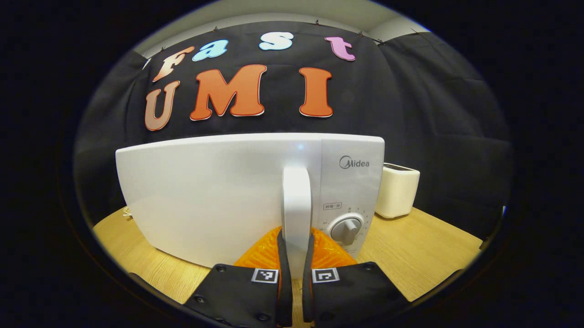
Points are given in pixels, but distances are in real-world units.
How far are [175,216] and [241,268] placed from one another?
0.125 m

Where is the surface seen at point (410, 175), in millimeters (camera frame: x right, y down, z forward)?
(334, 28, 305)

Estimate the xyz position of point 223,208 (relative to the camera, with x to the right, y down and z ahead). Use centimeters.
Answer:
(-6.6, 4.7, 12.7)

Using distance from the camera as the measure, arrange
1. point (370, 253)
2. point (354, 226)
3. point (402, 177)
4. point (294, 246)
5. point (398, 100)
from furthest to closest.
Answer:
point (398, 100), point (402, 177), point (370, 253), point (354, 226), point (294, 246)

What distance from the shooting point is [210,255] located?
13.9cm

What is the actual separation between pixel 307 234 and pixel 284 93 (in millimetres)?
664

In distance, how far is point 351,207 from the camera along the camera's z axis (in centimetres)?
13.6

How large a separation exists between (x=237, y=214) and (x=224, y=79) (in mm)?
721

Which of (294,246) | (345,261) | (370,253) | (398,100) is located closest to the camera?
(345,261)

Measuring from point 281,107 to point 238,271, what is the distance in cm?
66.5

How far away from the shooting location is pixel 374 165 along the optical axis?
130mm

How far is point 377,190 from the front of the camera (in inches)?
5.33

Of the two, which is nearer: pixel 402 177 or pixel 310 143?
pixel 310 143

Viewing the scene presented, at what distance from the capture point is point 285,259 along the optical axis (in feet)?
0.271

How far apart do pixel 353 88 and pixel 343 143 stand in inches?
25.64

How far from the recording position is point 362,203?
136 mm

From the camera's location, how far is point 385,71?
508mm

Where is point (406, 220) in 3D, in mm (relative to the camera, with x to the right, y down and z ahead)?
(353, 188, 314)

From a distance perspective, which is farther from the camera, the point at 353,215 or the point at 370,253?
the point at 370,253

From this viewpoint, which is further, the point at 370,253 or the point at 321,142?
the point at 370,253

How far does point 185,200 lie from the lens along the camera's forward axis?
0.401ft

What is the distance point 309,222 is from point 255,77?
725 millimetres

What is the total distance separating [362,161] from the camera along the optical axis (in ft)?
0.421
